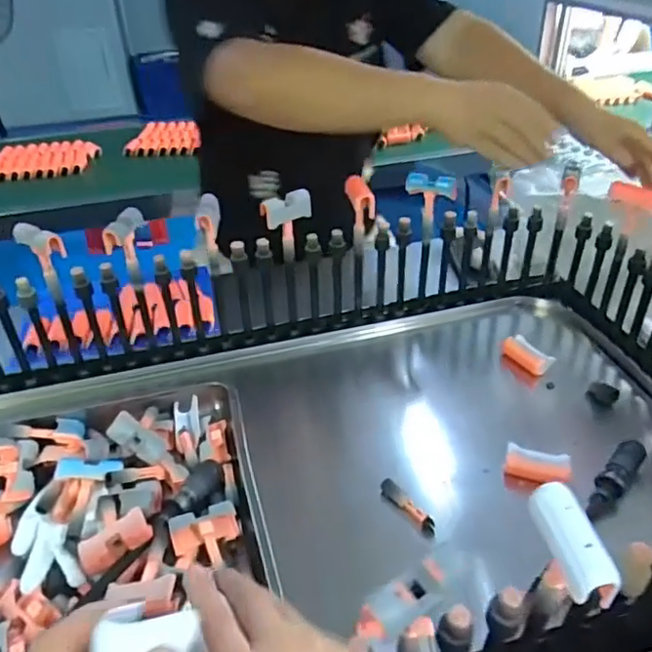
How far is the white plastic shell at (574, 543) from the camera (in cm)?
39.4
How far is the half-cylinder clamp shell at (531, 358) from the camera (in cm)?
91.3
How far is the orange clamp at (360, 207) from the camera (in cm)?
88.8
